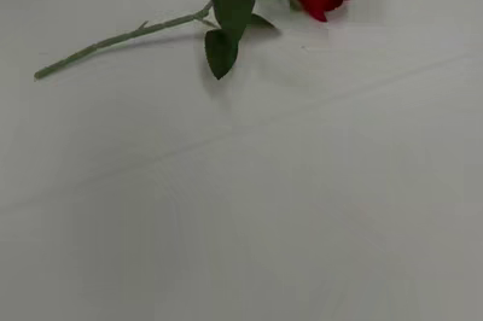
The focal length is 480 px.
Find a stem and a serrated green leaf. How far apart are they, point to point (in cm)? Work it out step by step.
Stem: pixel (199, 16), depth ≈ 45.2 cm
Serrated green leaf: pixel (220, 51), depth ≈ 40.6 cm
Difference in the image plane ≈ 5.5 cm
Depth difference = 45.2 - 40.6 = 4.6 cm
Distance = √(difference in the image plane² + depth difference²) = √(5.5² + 4.6²) = 7.2 cm
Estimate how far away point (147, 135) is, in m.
0.409
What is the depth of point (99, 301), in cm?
35.9
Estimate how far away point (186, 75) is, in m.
0.429
